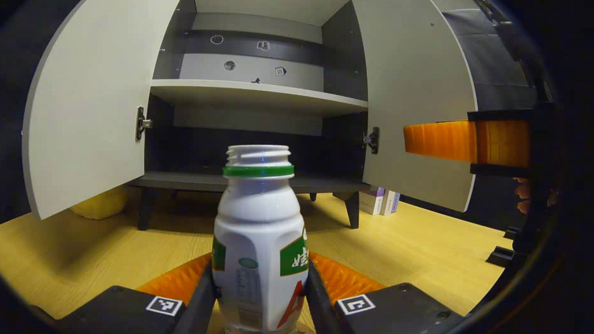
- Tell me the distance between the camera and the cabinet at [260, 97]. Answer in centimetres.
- Somewhere near 41 centimeters.
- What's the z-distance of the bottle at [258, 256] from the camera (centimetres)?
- Roughly 9 centimeters from the viewpoint.
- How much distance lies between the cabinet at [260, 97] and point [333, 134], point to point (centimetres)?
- The distance is about 27 centimeters.
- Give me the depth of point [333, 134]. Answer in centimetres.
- It's 60 centimeters away.
